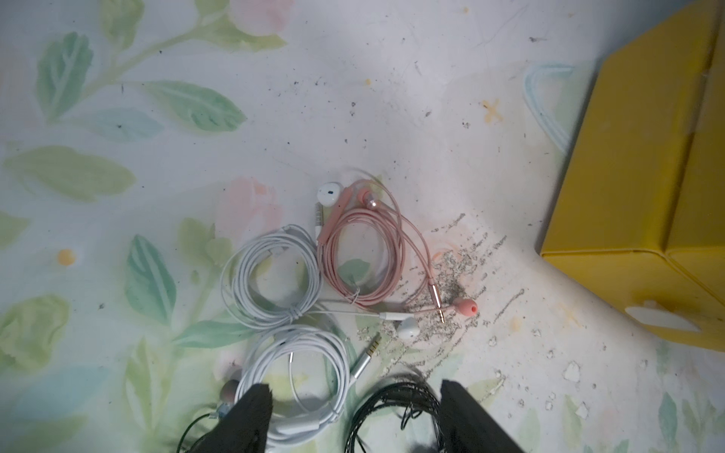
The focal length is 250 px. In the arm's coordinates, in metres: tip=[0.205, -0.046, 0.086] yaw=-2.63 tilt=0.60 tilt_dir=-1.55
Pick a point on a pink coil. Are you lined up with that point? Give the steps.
Pink coil: pixel (364, 255)
Spot straight below the gripper: (319, 332)
Offset right in the picture ≈ 0.033 m
Offset up in the picture ≈ 0.046 m
Picture right, in the arm's axes = (cos(yaw), sin(yaw)) = (cos(-2.63), sin(-2.63)) = (-0.872, -0.490)
Picture up, in the arm's axes = (-sin(yaw), cos(yaw)) = (0.490, -0.872)
Move = offset right * picture right + offset up * picture up = 0.033 * (-0.872, -0.490) + 0.046 * (0.490, -0.872) = (-0.006, -0.056) m
Goal = tip + move = (0.205, -0.046) + (-0.006, -0.056) = (0.199, -0.102) m
Distance to move = sqrt((-0.006)^2 + (-0.056)^2) = 0.056 m
Lined up (within 0.02 m)? 0.056 >= 0.02, so no
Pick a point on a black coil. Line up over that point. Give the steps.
Black coil: pixel (396, 409)
Spot straight below the gripper: (319, 332)
Offset right in the picture ≈ 0.056 m
Offset up in the picture ≈ -0.056 m
Picture right, in the arm's axes = (cos(yaw), sin(yaw)) = (cos(-2.63), sin(-2.63)) = (-0.872, -0.490)
Picture up, in the arm's axes = (-sin(yaw), cos(yaw)) = (0.490, -0.872)
Move = offset right * picture right + offset up * picture up = 0.056 * (-0.872, -0.490) + (-0.056) * (0.490, -0.872) = (-0.076, 0.021) m
Goal = tip + move = (0.205, -0.046) + (-0.076, 0.021) = (0.129, -0.025) m
Distance to move = sqrt((-0.076)^2 + 0.021^2) = 0.079 m
Already lined up (within 0.02 m)? 0.079 >= 0.02, so no
